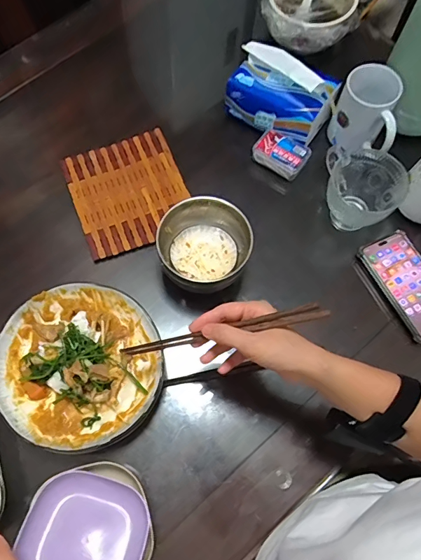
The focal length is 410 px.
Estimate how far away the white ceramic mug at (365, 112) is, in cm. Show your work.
Edges: (366, 63), (367, 145)
Physical span ≈ 13.2 cm
Apparent span = √((367 - 366)² + (145 - 63)²) = 82 px
Distance = focal length × physical span / apparent span = 410 × 13.2 / 82 = 66.0 cm
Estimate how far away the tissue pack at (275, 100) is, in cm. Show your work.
Edges: (230, 75), (329, 117)
Physical span ≈ 17.3 cm
Apparent span = √((329 - 230)² + (117 - 75)²) = 108 px
Distance = focal length × physical span / apparent span = 410 × 17.3 / 108 = 65.7 cm
